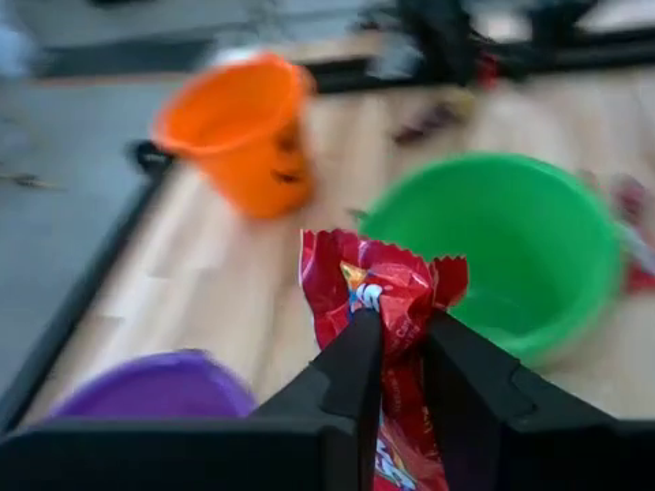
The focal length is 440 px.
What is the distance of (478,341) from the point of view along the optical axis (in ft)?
0.270

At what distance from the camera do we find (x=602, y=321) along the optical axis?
1.165 feet

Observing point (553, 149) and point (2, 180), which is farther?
point (2, 180)

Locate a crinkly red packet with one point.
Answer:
[401,308]

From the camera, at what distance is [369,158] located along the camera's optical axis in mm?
564

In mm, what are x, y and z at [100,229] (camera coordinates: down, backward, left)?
(-70, -2049, 1009)

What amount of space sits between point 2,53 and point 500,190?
163.22 inches

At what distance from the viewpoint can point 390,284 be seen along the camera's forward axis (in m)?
0.103

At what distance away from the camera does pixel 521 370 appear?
0.229 feet

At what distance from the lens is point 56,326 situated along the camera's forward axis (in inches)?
19.92

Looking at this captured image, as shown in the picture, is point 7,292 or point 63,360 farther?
point 7,292

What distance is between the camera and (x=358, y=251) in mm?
115

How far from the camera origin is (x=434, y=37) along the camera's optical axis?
0.582 metres

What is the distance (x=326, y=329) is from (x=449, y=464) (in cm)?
4.8

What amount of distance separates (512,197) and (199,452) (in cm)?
34.2

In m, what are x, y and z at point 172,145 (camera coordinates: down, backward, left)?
(-0.098, -0.443, 0.150)

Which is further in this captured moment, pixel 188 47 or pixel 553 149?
pixel 188 47

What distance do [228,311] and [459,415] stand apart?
420 mm
